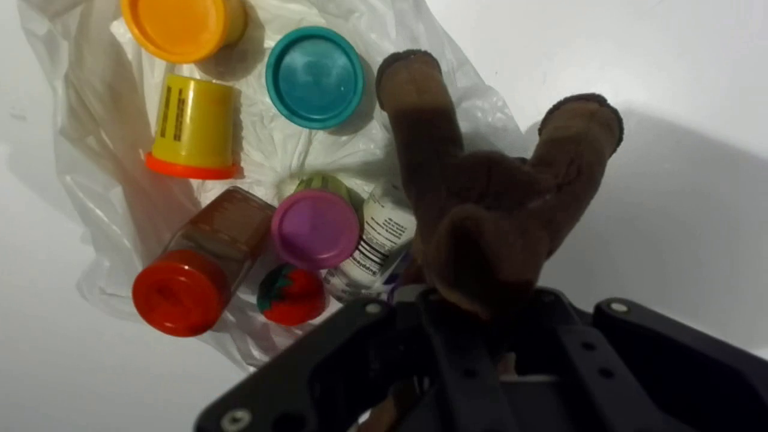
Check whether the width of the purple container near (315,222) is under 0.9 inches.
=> no
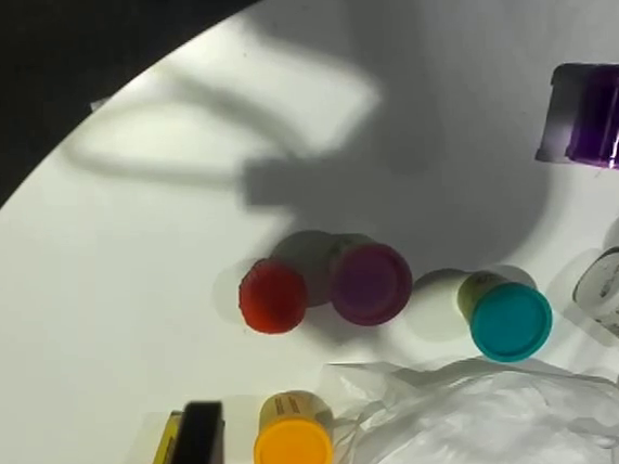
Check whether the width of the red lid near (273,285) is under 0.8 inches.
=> no
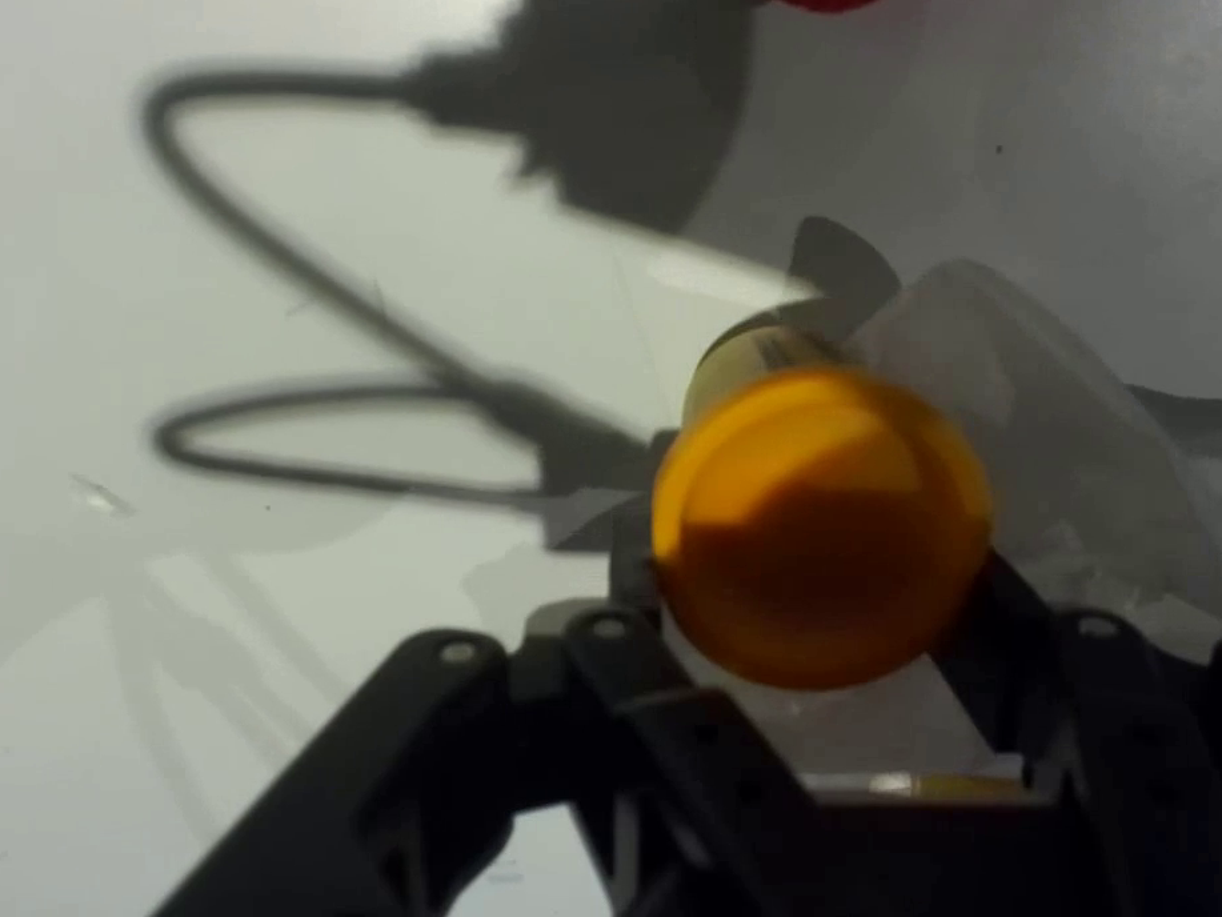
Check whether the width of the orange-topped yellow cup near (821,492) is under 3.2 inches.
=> yes
